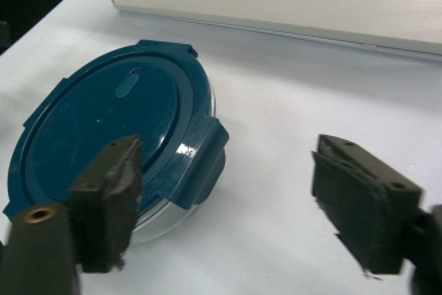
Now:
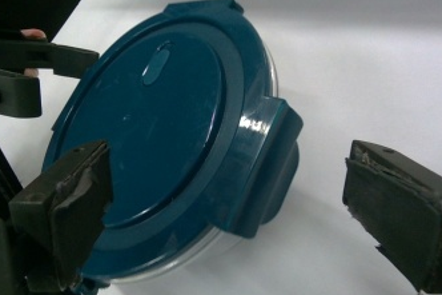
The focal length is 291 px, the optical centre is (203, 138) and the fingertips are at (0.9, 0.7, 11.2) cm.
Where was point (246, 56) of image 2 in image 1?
[196, 88]
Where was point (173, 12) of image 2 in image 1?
[145, 46]
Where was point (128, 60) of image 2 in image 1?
[104, 77]
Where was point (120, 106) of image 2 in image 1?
[94, 111]
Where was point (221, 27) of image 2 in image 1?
[180, 64]
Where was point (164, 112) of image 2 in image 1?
[130, 119]
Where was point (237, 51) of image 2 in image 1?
[190, 83]
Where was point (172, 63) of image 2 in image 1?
[140, 84]
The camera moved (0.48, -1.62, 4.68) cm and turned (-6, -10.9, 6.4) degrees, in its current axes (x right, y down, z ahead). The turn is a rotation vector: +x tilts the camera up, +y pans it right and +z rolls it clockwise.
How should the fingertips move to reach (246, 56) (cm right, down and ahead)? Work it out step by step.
In image 1: (196, 88)
Lens distortion: small
Corrected for the turn = (196, 88) rotated by (6, 10.9, -6.4) degrees = (245, 53)
Disparity in y = 53 − 56 = -3 px, too small to triangulate
Depth by eye ≈ 11.6 cm
Right of the camera = (x − centre x) × depth / focal length = (246 − 203) × 11.6 / 291 = 1.7 cm
Down from the camera = (y − centre y) × depth / focal length = (56 − 138) × 11.6 / 291 = -3.3 cm
From the fingertips = (right, down, depth) − fingertips = (1.7, -3.3, 11.6) − (0.9, 0.7, 11.2) = (0.8, -4.0, 0.4) cm
If I closed now, would that point be between the fingertips? no
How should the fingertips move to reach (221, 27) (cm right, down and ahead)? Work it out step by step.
In image 1: (180, 64)
Lens distortion: small
Corrected for the turn = (180, 64) rotated by (6, 10.9, -6.4) degrees = (225, 31)
Disparity in x = 225 − 221 = 4 px, too small to triangulate
Depth by eye ≈ 13.4 cm
Right of the camera = (x − centre x) × depth / focal length = (221 − 203) × 13.4 / 291 = 0.8 cm
Down from the camera = (y − centre y) × depth / focal length = (27 − 138) × 13.4 / 291 = -5.1 cm
From the fingertips = (right, down, depth) − fingertips = (0.8, -5.1, 13.4) − (0.9, 0.7, 11.2) = (-0.1, -5.8, 2.2) cm
If I closed now, would that point be between the fingertips? no
